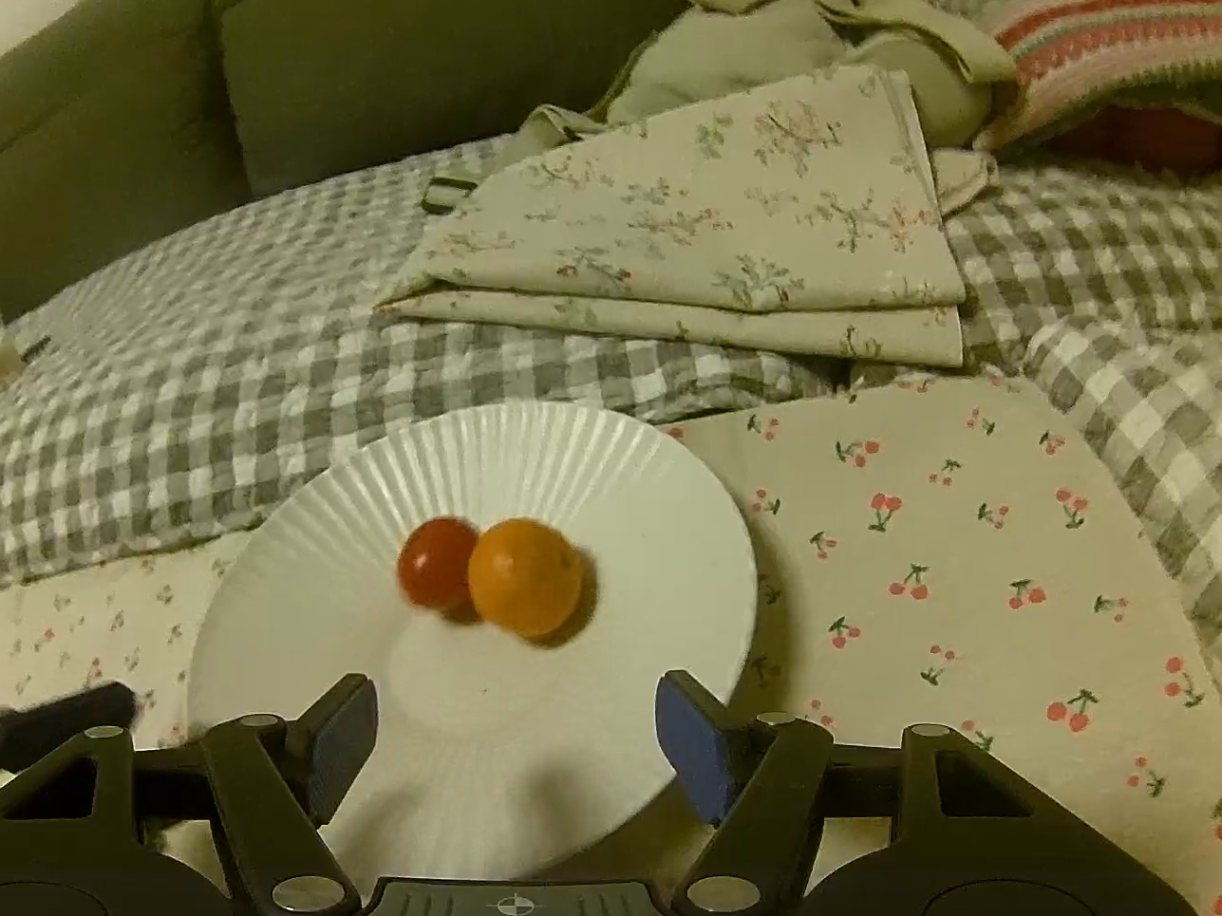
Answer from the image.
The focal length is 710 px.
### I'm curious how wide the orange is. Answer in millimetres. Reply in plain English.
To fit around the orange, the fingers should spread 42 mm.

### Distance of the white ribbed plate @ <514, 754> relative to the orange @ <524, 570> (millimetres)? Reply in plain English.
Measured in 3D, the distance from the orange @ <524, 570> to the white ribbed plate @ <514, 754> is 64 mm.

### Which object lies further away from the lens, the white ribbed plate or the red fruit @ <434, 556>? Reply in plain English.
Measured from the camera, the farther of the white ribbed plate and the red fruit @ <434, 556> is the red fruit.

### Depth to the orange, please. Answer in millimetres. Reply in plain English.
The estimated depth of the orange from the camera is 247 mm.

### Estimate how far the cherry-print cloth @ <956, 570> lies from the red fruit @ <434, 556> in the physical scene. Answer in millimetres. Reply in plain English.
distance from the red fruit @ <434, 556> to the cherry-print cloth @ <956, 570> is roughly 193 mm

